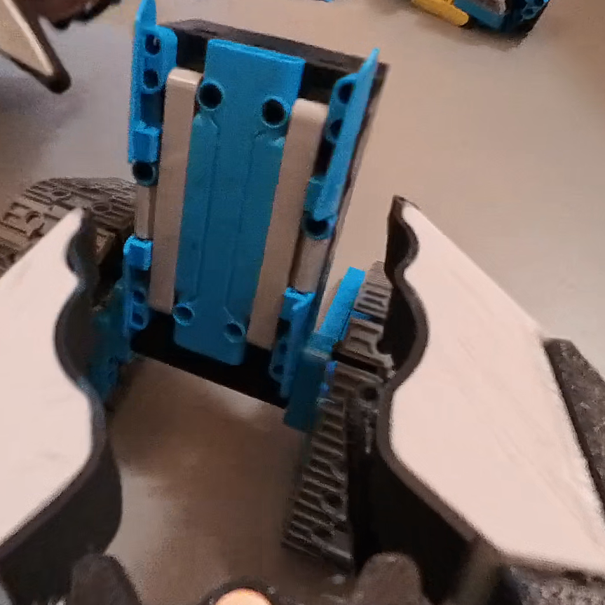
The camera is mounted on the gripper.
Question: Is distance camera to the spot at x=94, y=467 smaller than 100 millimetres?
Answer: Yes

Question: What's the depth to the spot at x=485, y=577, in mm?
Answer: Around 67 millimetres

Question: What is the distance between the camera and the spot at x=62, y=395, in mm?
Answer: Around 78 millimetres

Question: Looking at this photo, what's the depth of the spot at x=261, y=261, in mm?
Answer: Around 142 millimetres

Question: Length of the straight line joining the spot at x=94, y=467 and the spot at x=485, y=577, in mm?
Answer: Around 47 millimetres

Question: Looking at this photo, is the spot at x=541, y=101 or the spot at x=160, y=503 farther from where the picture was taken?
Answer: The spot at x=541, y=101

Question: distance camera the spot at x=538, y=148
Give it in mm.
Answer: Around 308 millimetres

